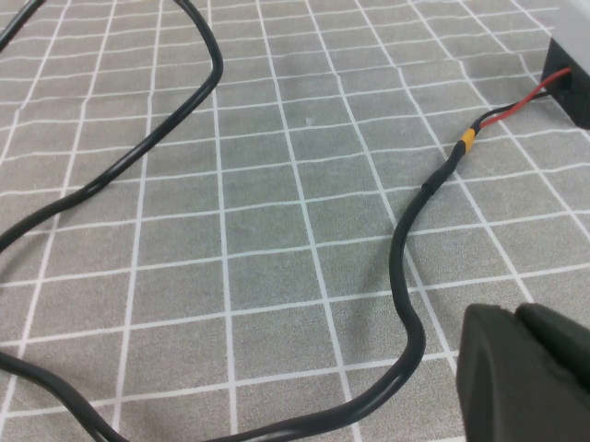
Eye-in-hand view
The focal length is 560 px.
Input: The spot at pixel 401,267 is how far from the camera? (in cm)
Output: 27.9
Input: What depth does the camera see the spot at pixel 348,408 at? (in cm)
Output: 21.6
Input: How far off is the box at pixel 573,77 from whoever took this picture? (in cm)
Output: 35.9
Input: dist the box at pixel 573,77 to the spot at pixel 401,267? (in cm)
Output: 18.7
